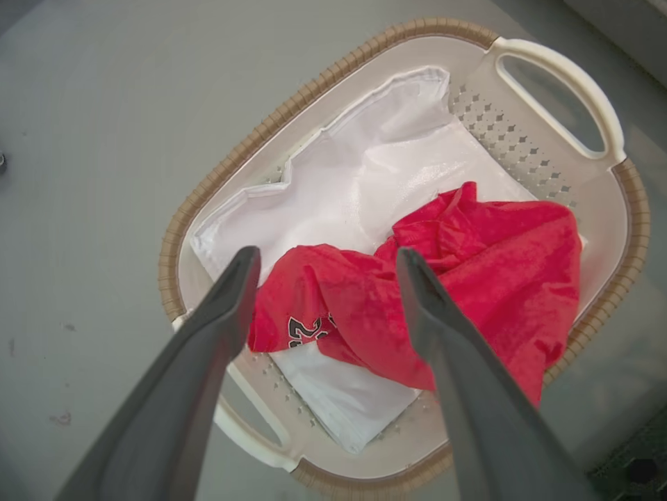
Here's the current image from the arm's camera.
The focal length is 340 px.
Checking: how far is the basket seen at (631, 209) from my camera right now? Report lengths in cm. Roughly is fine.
22cm
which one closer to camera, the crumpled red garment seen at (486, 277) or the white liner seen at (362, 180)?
The crumpled red garment
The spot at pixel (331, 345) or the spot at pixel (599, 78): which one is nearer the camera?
The spot at pixel (331, 345)
